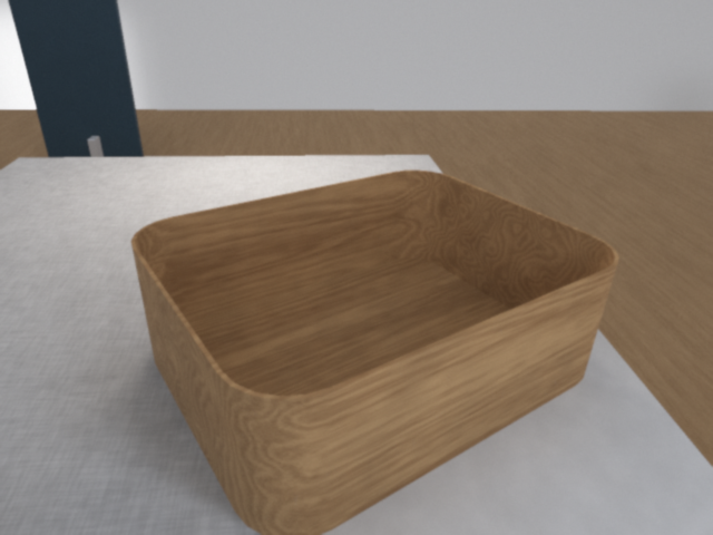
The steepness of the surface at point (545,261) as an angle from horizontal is 90°.
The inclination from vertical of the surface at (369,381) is 1°.
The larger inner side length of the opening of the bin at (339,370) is 370 mm.
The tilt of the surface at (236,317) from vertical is 90°.
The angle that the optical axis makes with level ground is 29°.
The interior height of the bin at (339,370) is 124 mm.
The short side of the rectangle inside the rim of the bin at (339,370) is 290 mm.
